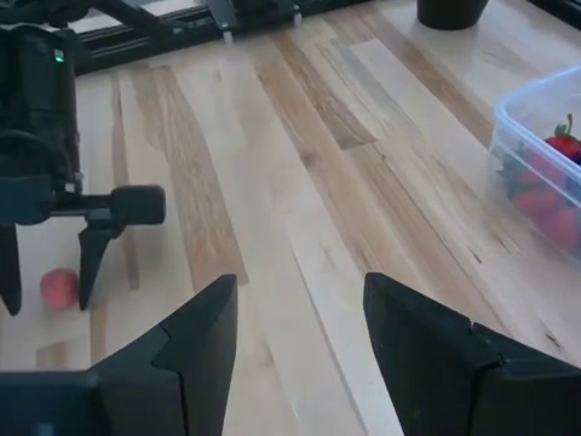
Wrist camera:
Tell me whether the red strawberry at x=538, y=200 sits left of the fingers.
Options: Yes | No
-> No
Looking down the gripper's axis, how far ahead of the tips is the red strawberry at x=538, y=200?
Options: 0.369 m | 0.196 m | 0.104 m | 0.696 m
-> 0.196 m
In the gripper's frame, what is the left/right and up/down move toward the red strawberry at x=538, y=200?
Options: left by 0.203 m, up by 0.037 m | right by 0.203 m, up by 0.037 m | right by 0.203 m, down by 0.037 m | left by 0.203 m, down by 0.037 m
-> right by 0.203 m, down by 0.037 m
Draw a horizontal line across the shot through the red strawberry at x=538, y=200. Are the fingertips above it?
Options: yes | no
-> no
